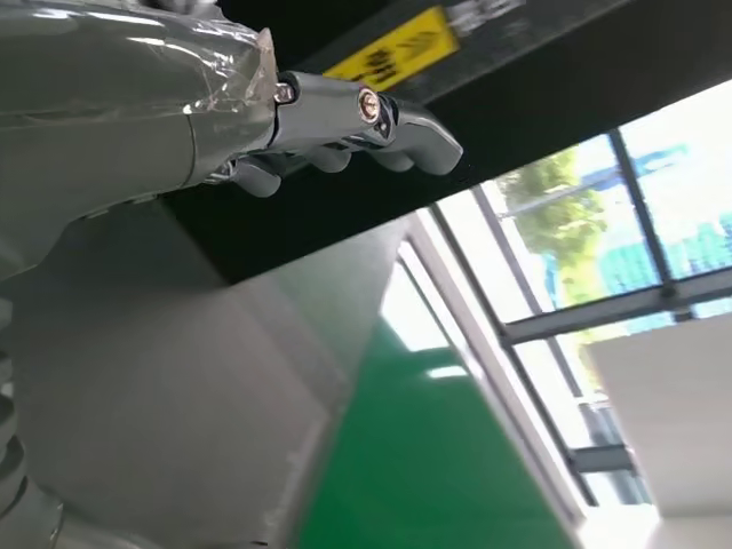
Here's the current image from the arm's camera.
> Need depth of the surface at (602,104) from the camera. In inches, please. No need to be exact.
9 inches
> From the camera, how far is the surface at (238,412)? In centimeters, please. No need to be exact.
33 centimeters
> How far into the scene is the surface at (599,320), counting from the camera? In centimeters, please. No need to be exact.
219 centimeters
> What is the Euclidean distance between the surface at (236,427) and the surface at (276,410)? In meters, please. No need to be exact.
0.05 meters
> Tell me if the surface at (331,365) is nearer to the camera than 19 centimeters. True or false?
false
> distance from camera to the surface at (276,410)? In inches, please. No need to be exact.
14 inches
